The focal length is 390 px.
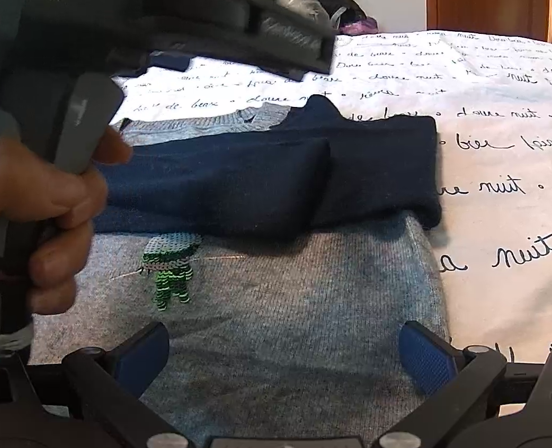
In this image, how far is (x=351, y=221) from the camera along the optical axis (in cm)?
21.7

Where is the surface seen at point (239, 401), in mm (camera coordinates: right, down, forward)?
(-14, 66, 137)

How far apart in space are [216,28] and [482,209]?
0.612ft

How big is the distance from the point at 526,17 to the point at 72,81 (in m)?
2.785

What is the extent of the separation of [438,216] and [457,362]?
121 millimetres

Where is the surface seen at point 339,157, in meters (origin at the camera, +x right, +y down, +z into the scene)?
(0.043, -0.045, 0.263)

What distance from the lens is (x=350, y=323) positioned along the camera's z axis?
6.35 inches

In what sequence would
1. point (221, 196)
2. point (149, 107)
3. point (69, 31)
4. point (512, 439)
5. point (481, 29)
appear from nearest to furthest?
point (512, 439)
point (69, 31)
point (221, 196)
point (149, 107)
point (481, 29)

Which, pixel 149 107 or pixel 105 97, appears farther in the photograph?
pixel 149 107

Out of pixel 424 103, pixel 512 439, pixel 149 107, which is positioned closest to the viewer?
pixel 512 439

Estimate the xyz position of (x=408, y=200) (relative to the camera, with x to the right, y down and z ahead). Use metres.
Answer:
(0.071, -0.013, 0.205)

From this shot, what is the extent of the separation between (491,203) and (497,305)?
0.283 ft

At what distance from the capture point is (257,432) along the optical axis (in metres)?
0.126

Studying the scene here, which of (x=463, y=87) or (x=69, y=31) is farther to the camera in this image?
(x=463, y=87)

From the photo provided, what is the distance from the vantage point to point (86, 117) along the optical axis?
119 mm

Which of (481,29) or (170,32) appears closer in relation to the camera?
(170,32)

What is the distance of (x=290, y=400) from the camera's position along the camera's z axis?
0.445ft

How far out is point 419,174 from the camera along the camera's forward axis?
0.227 metres

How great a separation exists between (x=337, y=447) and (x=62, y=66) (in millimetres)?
122

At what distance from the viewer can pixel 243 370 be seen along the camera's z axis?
0.150m

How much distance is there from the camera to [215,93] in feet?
1.539

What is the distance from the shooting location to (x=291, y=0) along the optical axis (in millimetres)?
1840

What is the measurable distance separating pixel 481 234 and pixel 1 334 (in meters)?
0.227
